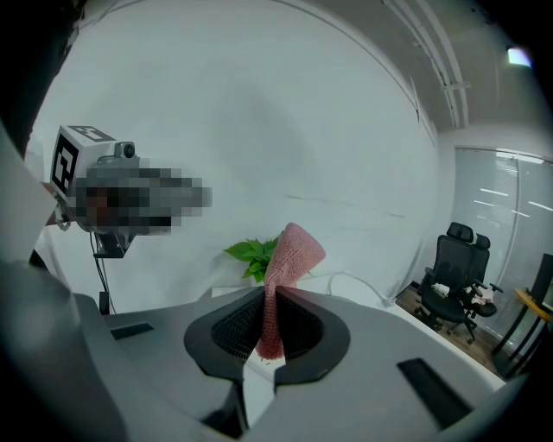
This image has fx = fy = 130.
Range to the spot at (253, 173)? (in millimeters) No need to be exact. Use a full sentence.
The depth of the spot at (253, 173) is 363 mm.
the spot at (174, 229) vs the spot at (390, 241), which is further away
Use a full sentence.
Seen from the camera, of the spot at (174, 229) and the spot at (390, 241) the further one is the spot at (390, 241).
From the camera, how far is the spot at (296, 120)? (in millimeters) No need to be exact. Use a full sentence.
The distance from the camera to the spot at (296, 120) is 366 mm.
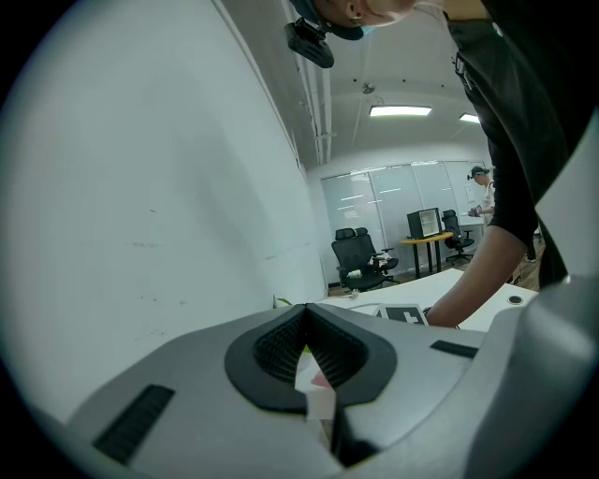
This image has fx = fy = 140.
Range to the spot at (247, 189)? (in millimeters) No need to be exact. Use a full sentence.
The depth of the spot at (247, 189) is 384 mm.
the spot at (363, 215) vs the spot at (232, 191), which is further away
Use a full sentence.
Seen from the camera, of the spot at (363, 215) and the spot at (232, 191) the further one is the spot at (363, 215).
From the camera, how far is the spot at (364, 258)? (in millimeters) No need to be exact. Use a full sentence.
The distance from the camera to the spot at (364, 258) is 2227 mm.
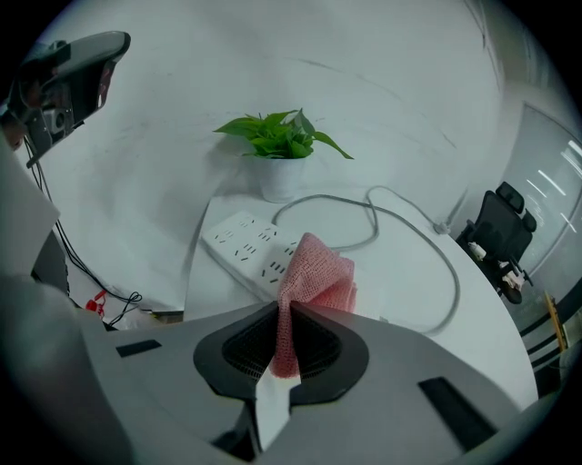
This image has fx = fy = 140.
Range to the spot at (410, 272)? (in millimeters) No need to be exact. Use a full sentence.
The depth of the spot at (410, 272) is 176 mm.
the spot at (376, 270) vs the spot at (387, 202), which is further away
Use a full sentence.
Seen from the camera, of the spot at (376, 270) and the spot at (387, 202) the further one is the spot at (387, 202).
From the camera, how far is the spot at (387, 134)? (in millimeters) No need to be exact. Use a full sentence.
The distance from the camera to the spot at (387, 134) is 334 mm.
